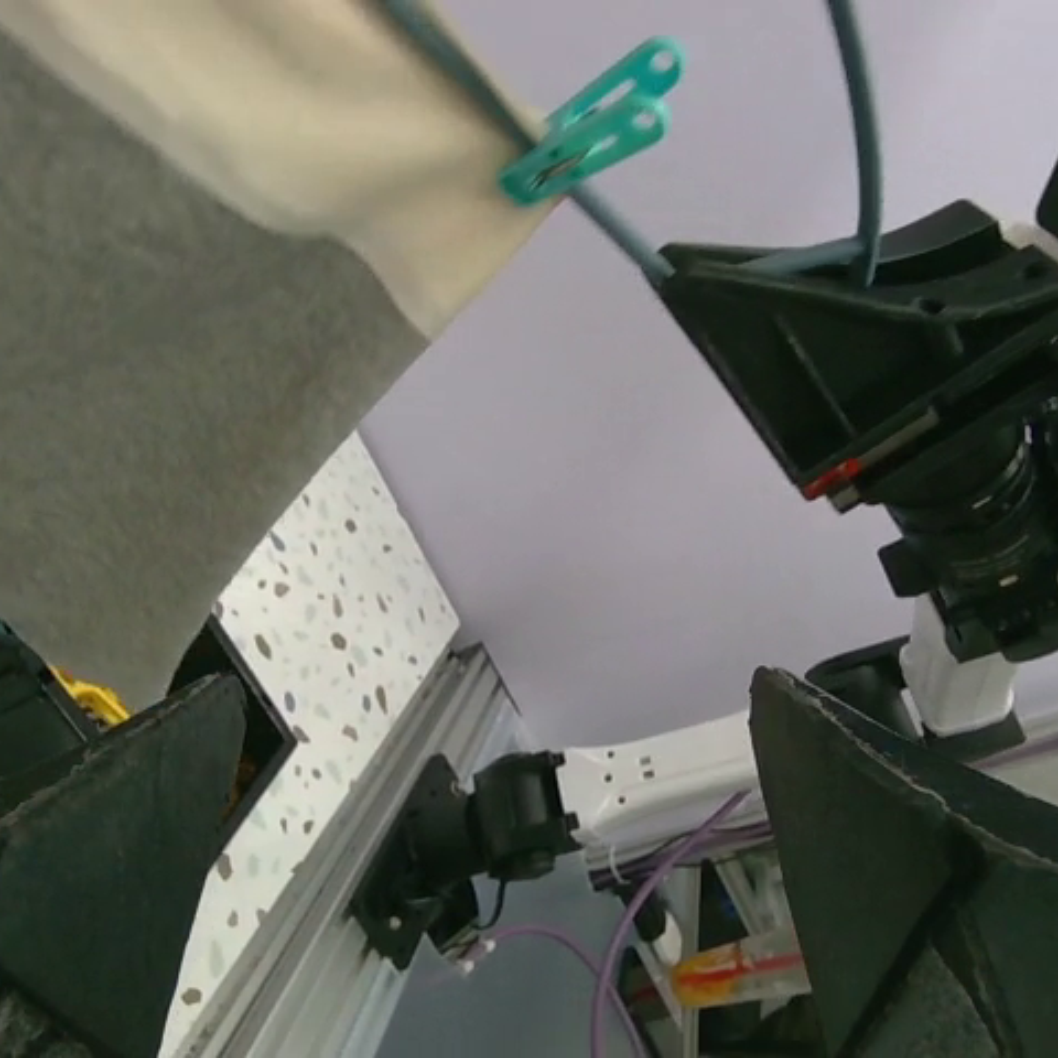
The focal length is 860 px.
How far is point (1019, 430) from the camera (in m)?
0.30
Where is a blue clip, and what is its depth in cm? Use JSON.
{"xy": [616, 120], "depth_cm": 20.5}
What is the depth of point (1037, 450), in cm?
32.6
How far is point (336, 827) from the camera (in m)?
0.64
